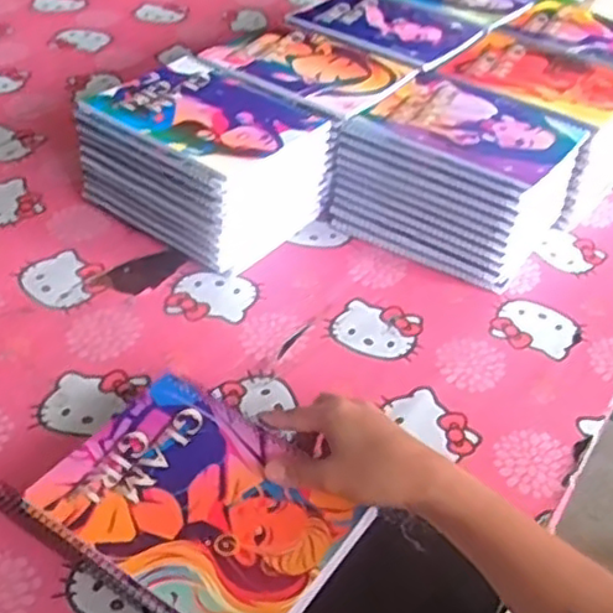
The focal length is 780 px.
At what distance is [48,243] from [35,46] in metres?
0.506

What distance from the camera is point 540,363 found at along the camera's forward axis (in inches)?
28.00

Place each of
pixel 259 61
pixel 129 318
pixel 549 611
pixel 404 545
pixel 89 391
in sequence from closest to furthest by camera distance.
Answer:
pixel 549 611
pixel 404 545
pixel 89 391
pixel 129 318
pixel 259 61

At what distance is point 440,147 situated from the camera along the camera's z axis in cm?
75.9

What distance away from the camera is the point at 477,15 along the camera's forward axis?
1.041m

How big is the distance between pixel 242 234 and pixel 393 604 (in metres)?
0.379

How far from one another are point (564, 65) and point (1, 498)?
2.529 ft

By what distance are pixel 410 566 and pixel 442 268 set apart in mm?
357

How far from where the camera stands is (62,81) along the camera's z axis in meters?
1.099

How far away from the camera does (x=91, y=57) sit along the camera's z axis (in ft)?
3.800

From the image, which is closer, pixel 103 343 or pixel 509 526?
pixel 509 526

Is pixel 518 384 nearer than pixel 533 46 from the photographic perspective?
Yes

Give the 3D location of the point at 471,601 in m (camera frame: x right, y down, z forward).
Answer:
(0.111, 0.199, 0.512)

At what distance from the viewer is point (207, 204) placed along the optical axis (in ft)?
2.371

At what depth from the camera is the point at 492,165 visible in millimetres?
745

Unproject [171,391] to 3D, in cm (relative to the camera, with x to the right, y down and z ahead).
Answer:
(-10.5, 6.7, 60.8)

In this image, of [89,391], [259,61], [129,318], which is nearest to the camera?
[89,391]

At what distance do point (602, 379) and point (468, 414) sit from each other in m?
0.143

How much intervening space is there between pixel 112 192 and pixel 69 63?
1.401 feet

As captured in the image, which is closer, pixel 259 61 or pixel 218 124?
pixel 218 124

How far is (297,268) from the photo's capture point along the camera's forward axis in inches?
31.59

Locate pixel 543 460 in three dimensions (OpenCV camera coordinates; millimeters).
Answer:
(193, 125, 621)

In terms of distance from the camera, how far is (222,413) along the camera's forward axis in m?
0.596
